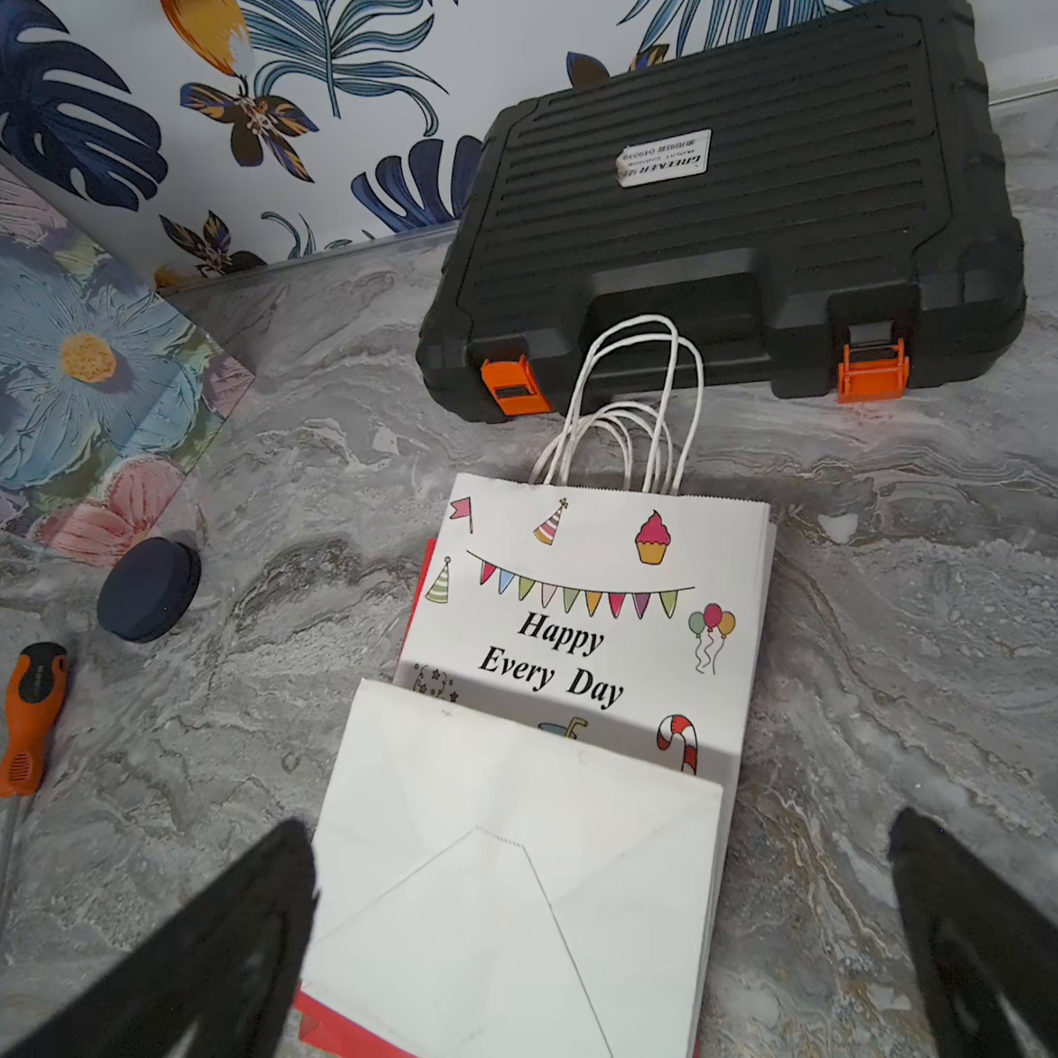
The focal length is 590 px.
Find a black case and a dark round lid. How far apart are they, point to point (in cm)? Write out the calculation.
Black case: pixel (843, 229), depth ≈ 34.8 cm
Dark round lid: pixel (150, 589), depth ≈ 48.0 cm
Gap in the image plane ≈ 55.2 cm
Depth gap = 48.0 − 34.8 = 13.2 cm
Straight-line distance = √(gap in the image plane² + depth gap²) = √(55.2² + 13.2²) = 56.8 cm
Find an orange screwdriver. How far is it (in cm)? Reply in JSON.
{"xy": [44, 663], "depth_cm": 48.0}
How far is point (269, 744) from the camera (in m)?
0.405
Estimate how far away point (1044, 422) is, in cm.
33.6
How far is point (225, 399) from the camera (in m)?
0.572
